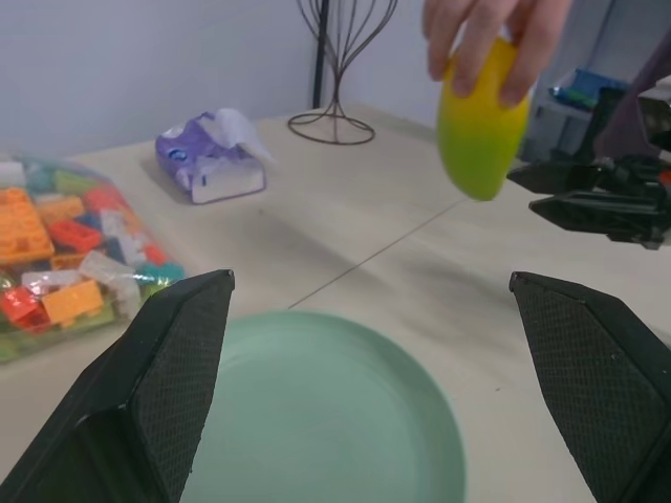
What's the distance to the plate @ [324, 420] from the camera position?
26.5 centimetres
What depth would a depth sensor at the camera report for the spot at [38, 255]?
25.6 centimetres
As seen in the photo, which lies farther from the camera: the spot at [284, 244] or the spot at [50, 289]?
the spot at [284, 244]
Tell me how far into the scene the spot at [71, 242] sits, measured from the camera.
27.3 centimetres
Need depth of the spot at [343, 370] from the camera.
29.2 centimetres
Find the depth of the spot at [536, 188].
34.9 centimetres
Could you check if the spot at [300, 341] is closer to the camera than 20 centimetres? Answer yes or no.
no
